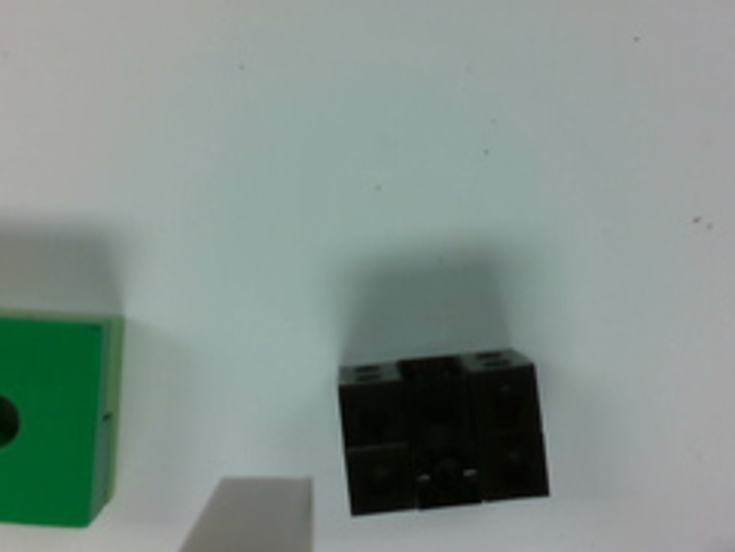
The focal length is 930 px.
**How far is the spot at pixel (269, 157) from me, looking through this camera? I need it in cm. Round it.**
The distance between the lens and the spot at pixel (269, 157) is 30 cm.

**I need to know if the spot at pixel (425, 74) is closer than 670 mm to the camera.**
yes

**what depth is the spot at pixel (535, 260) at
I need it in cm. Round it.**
The distance between the lens and the spot at pixel (535, 260) is 30 cm.

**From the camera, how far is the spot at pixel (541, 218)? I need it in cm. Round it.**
The spot at pixel (541, 218) lies at roughly 30 cm from the camera.

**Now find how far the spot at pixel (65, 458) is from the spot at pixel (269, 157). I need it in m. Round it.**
The estimated distance from the spot at pixel (65, 458) to the spot at pixel (269, 157) is 0.11 m.

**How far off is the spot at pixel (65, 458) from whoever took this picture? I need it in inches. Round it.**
Relative to the camera, the spot at pixel (65, 458) sits at a depth of 11 in.

